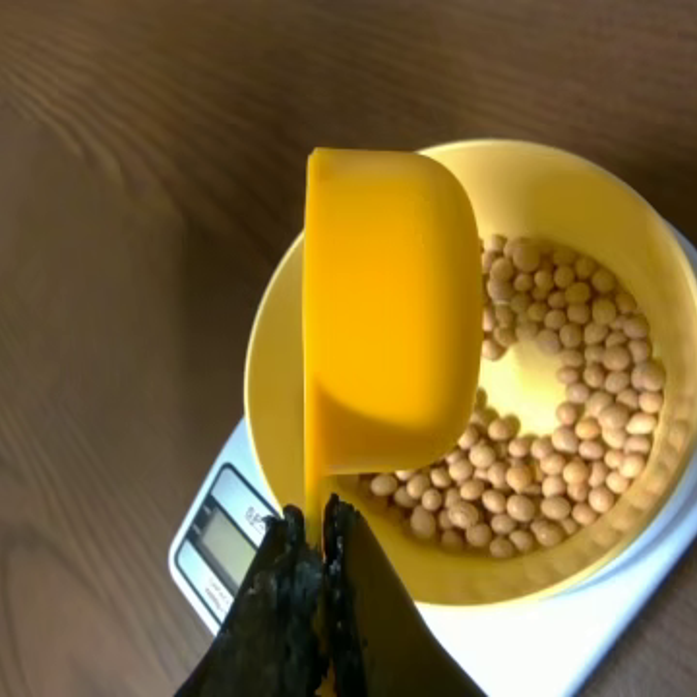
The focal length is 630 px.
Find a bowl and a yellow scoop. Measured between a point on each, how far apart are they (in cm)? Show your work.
Bowl: pixel (545, 194), depth: about 16.9 cm
Yellow scoop: pixel (390, 262), depth: about 10.8 cm
Difference across the image: about 5.7 cm
Depth difference = 16.9 - 10.8 = 6.1 cm
Straight-line distance = sqrt(difference across the image^2 + depth difference^2) = sqrt(5.7^2 + 6.1^2) = 8.3 cm
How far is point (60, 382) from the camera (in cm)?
38.4
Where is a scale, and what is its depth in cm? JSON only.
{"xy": [552, 636], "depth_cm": 18.3}
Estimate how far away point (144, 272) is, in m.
0.37
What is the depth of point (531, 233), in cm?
18.2
